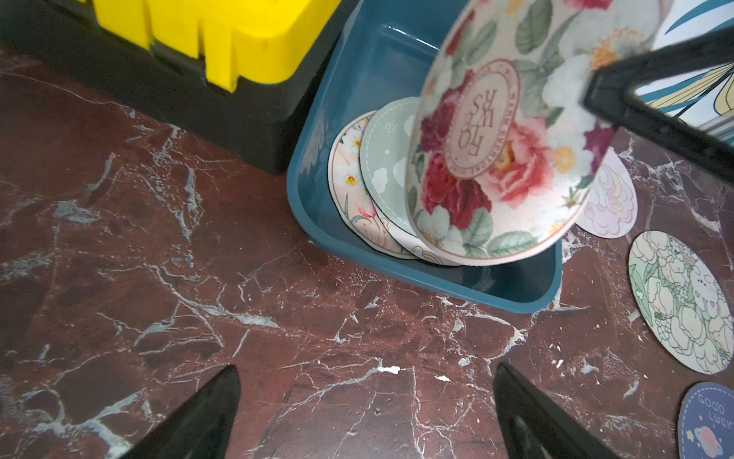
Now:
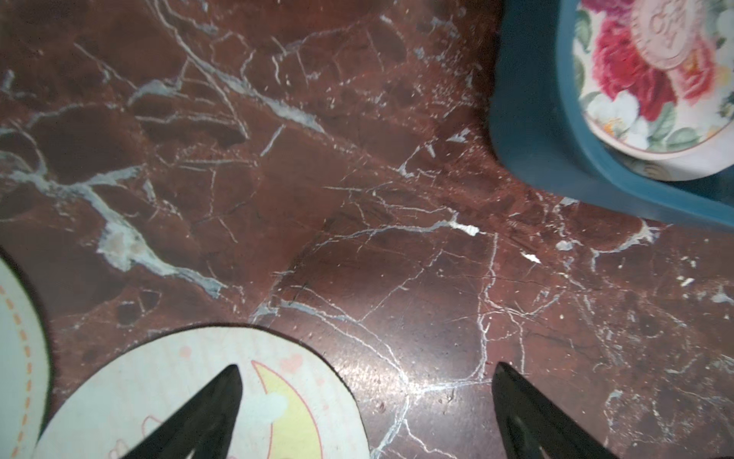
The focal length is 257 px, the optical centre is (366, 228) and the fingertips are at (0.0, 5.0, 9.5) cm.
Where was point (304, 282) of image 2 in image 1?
[272, 452]
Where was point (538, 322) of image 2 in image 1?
[461, 431]
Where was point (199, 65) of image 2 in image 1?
[187, 304]
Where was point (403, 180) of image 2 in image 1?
[339, 346]
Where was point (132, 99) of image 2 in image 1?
[137, 341]
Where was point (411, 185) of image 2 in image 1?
[345, 348]
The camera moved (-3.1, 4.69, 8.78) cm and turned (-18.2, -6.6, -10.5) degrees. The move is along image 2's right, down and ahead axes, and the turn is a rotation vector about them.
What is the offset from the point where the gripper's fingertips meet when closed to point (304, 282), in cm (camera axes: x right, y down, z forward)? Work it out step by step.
Same point in image 1: (272, 452)
Lens distortion: small, but non-square pixels can throw off triangulation
Depth ≈ 15.3 cm
Right of the camera ≈ -3.7 cm
Down from the camera ≈ 3.0 cm
Offset = (right, down, depth) - fingertips = (-3.7, 3.0, 15.3) - (0.0, 5.0, 9.5) = (-3.7, -2.0, 5.8) cm
Would the fingertips close on that exact spot? no
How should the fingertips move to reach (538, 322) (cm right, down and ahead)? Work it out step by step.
Same point in image 1: (461, 431)
Lens distortion: small
With the camera's turn undone = (461, 431) rotated by (18.2, 6.6, 10.5) degrees = (449, 341)
Parallax in x = 449 - 538 = -89 px
Pixels from centre = 449 - 366 = 83 px
Depth = (focal length * move right - pixels from centre * move ahead) / parallax = (257 * (-3.1) - 83 * 8.78) / (-89) = (-796.7 - 728.74) / (-89) = -1525.44 / (-89) = 17.1 cm
Right of the camera ≈ 11.4 cm
Down from the camera ≈ 5.9 cm
Offset = (right, down, depth) - fingertips = (11.4, 5.9, 17.1) - (0.0, 5.0, 9.5) = (11.4, 0.9, 7.6) cm
Would the fingertips close on that exact spot? no
